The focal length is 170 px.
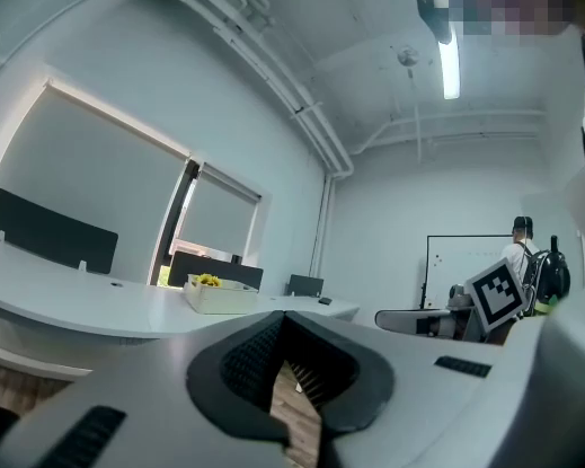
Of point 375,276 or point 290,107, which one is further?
point 375,276

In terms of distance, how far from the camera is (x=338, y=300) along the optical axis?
7.369ft

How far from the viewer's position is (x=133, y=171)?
810mm

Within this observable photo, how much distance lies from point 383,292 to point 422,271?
0.57 m

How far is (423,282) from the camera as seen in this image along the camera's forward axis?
1861 mm

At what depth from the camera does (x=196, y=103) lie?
39.18 inches

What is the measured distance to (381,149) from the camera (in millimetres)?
2584

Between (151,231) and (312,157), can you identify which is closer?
(151,231)

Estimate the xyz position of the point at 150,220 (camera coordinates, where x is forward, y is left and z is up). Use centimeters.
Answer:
(93.0, 95.3, 8.7)

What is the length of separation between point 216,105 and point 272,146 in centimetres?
69.9

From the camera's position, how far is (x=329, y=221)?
2.66m

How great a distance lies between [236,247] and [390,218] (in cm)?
209.6

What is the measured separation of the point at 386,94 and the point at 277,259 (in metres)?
2.66

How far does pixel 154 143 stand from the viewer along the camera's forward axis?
2.940ft

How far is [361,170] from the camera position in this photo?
2682 millimetres

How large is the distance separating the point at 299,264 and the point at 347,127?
7.790 ft

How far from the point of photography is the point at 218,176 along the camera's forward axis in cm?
136.1

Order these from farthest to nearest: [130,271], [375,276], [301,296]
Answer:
[375,276] → [301,296] → [130,271]

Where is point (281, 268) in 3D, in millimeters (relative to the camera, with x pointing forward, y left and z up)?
(1839, 121, -384)

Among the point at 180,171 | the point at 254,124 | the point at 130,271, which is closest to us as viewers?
the point at 130,271

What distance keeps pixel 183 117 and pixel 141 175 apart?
1.670 feet

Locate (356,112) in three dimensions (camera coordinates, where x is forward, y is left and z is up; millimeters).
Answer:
(2227, -1021, 1874)

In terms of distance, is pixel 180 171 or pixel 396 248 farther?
pixel 396 248
